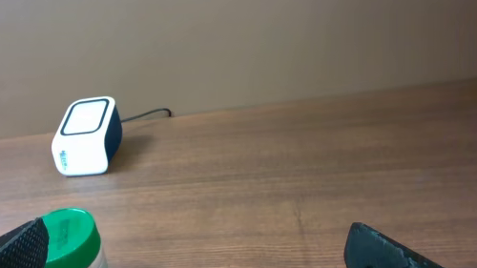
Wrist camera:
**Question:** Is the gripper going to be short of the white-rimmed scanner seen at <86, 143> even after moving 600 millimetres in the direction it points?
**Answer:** no

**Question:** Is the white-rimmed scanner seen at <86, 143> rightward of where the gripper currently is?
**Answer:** no

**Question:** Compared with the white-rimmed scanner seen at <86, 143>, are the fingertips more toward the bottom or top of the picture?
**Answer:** bottom

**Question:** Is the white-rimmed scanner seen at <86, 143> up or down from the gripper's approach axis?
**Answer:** down

